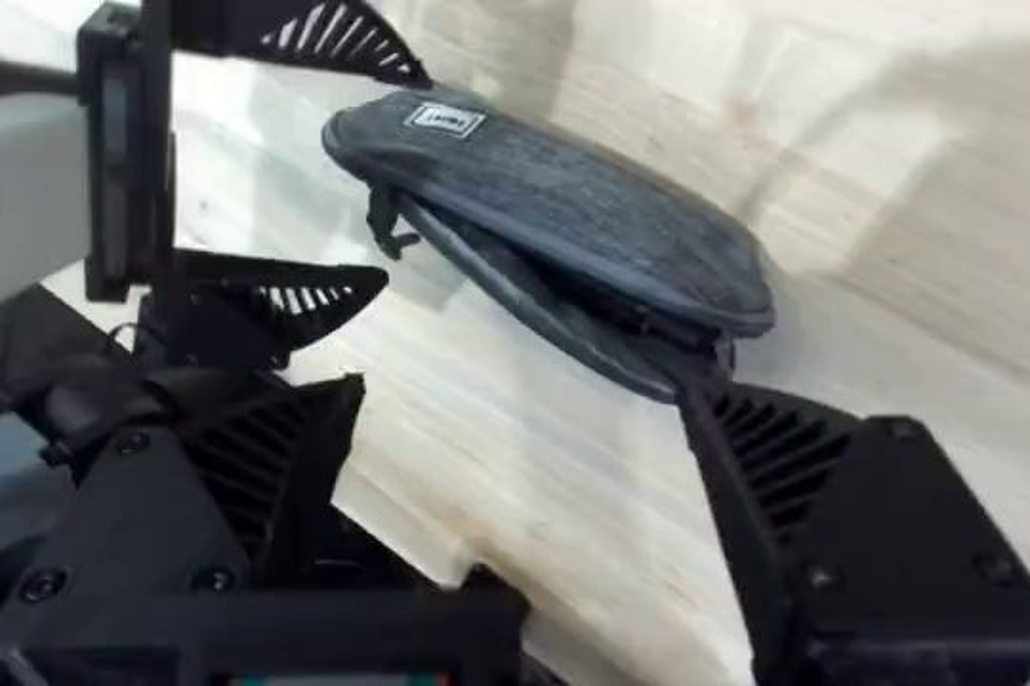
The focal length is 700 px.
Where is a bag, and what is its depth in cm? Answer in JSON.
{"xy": [559, 191], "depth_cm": 30.4}
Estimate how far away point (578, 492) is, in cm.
42.6
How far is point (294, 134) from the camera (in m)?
0.45
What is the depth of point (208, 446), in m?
0.15
